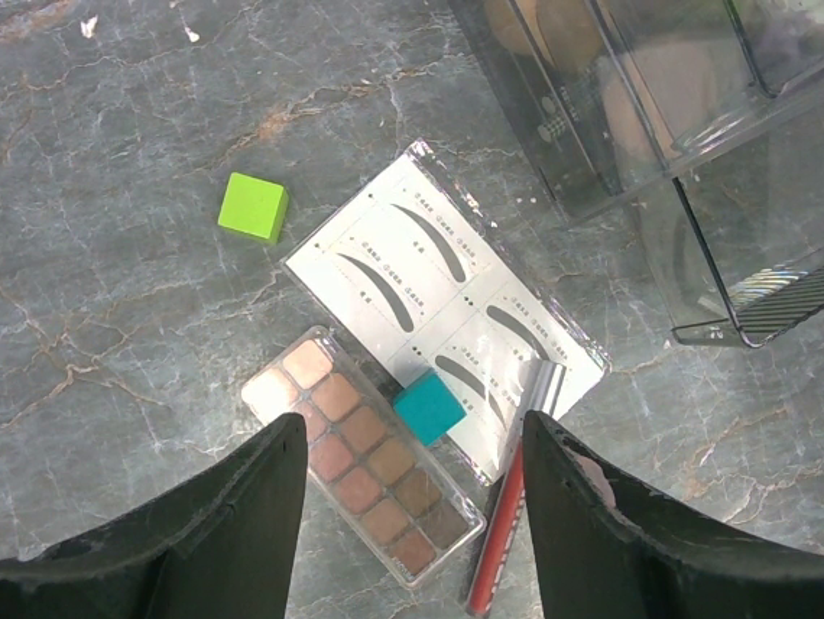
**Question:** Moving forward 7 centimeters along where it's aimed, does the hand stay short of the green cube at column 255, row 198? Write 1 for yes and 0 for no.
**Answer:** 1

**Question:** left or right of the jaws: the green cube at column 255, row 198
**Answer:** Left

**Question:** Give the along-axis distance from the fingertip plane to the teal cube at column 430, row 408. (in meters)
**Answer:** 0.082 meters

